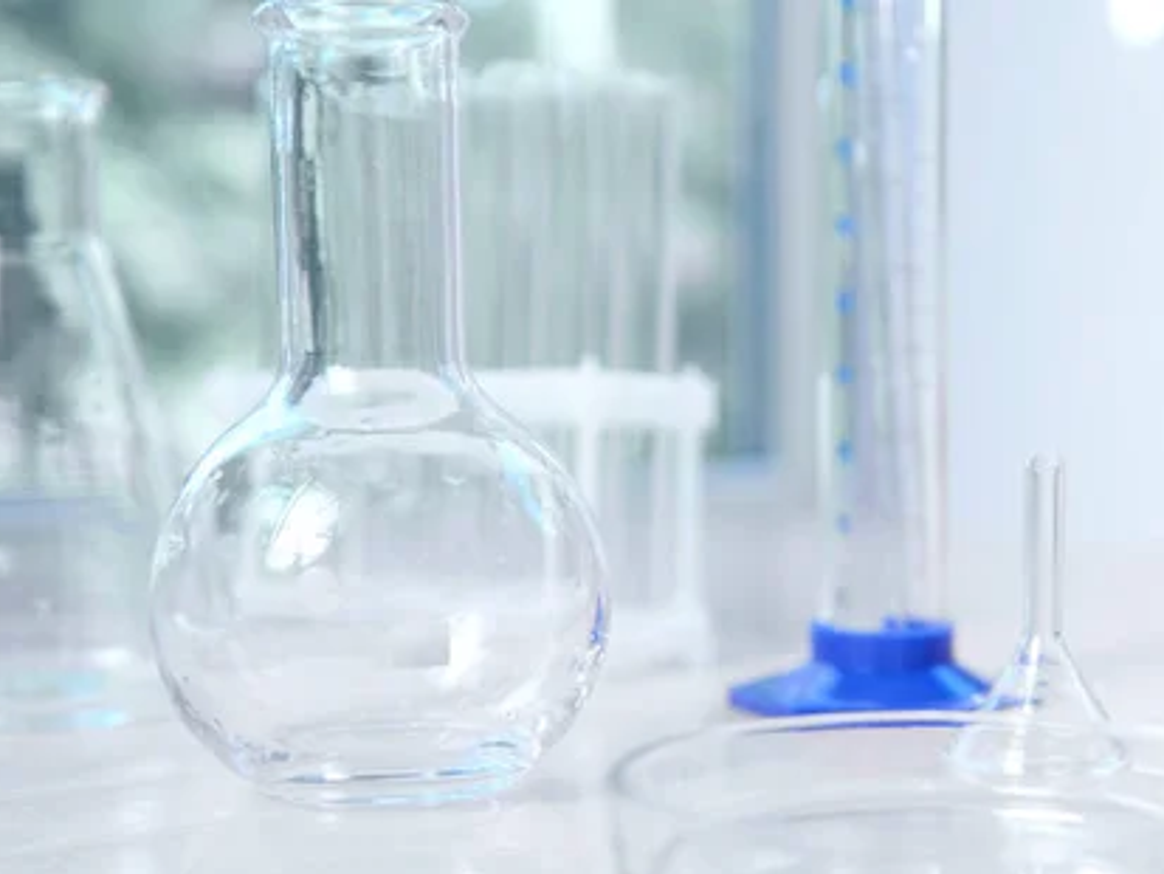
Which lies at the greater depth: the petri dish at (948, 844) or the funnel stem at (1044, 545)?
It's the funnel stem.
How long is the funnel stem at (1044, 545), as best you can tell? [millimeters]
I'd put the funnel stem at (1044, 545) at 32 millimeters.
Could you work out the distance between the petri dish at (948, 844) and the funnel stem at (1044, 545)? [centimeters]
That's roughly 8.4 centimeters.
